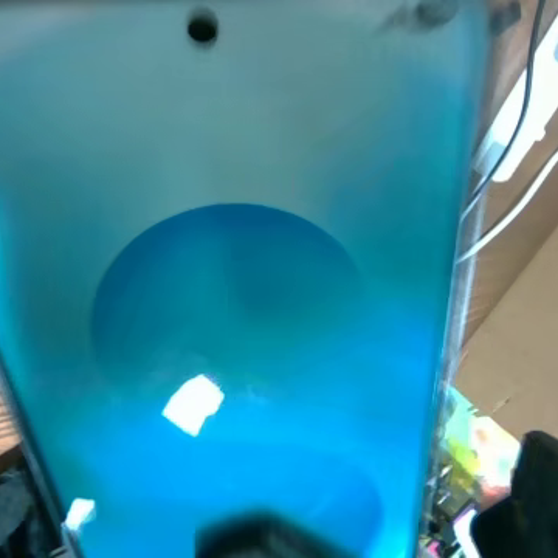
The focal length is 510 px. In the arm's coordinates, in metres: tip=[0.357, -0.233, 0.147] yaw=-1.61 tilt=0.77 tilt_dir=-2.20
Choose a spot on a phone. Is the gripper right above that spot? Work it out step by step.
Phone: pixel (189, 160)
Where the gripper would land: (13, 109)
Error right in the image ≈ 0.001 m
Error up in the image ≈ 0.055 m (measured in the arm's xy plane; from this camera angle, the point appears below the landing spot)
Image right, in the arm's axes = (cos(yaw), sin(yaw)) = (cos(-1.61), sin(-1.61)) = (-0.039, -0.999)
Image up, in the arm's axes = (-sin(yaw), cos(yaw)) = (0.999, -0.039)
Move = error right * image right + error up * image up = 0.001 * (-0.039, -0.999) + 0.055 * (0.999, -0.039) = (0.055, -0.003) m
Target = tip + move = (0.357, -0.233) + (0.055, -0.003) = (0.412, -0.236) m
Distance to move = sqrt(0.055^2 + (-0.003)^2) = 0.055 m
Lined up (within 0.02 m)? 0.055 >= 0.02, so no
